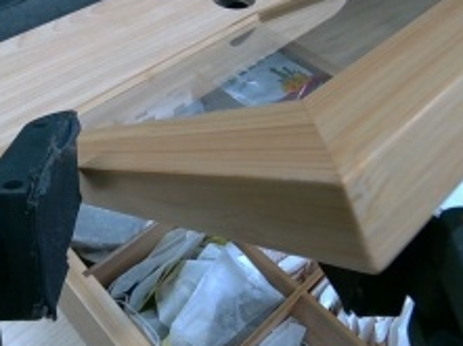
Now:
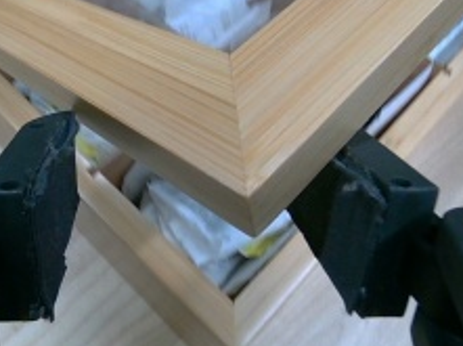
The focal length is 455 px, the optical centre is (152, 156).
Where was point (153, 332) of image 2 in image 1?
out of view
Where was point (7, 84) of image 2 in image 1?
[107, 295]
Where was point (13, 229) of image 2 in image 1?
on the gripper
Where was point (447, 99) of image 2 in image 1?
out of view
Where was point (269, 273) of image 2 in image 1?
out of view
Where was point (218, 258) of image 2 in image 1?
out of view
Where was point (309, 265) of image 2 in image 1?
out of view
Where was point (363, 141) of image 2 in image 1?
on the gripper
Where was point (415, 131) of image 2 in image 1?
out of view
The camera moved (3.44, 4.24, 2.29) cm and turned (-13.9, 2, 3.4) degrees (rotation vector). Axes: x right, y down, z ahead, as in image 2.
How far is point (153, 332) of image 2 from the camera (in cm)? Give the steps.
In image 1: out of view, so can't triangulate
Depth by eye ≈ 21.3 cm
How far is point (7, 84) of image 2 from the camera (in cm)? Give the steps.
In image 1: (107, 295)
Lens distortion: small
Corrected for the turn = (107, 295) rotated by (13.9, -2, -3.4) degrees = (98, 184)
Shift in y = 184 − 84 = 100 px
Pixels from centre = 184 − 156 = 28 px
Depth = (focal length × move down − pixels from centre × move ahead) / shift = (455 × 4.24 − 28 × 2.29) / 100 = (1929.2 − 64.12) / 100 = 1865.08 / 100 = 18.7 cm
